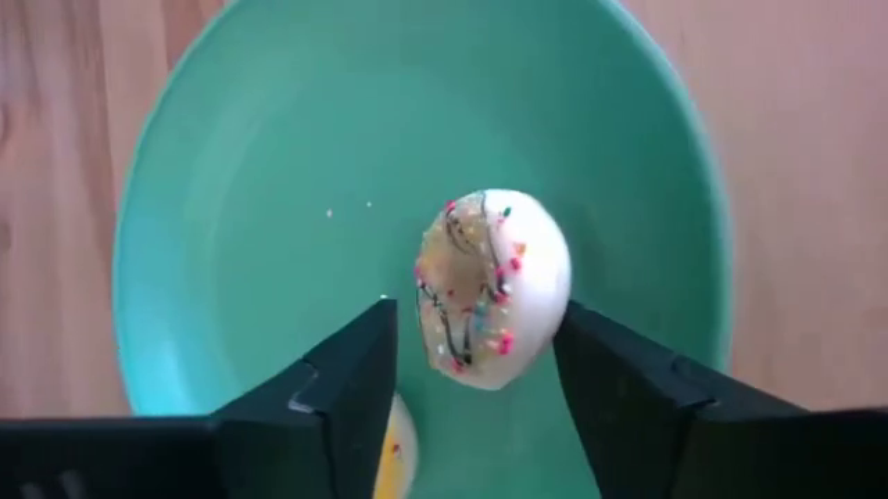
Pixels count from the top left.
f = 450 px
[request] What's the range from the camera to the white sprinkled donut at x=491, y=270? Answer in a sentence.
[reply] I'd say 92 mm.
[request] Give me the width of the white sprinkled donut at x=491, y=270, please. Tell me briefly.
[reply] About 35 mm.
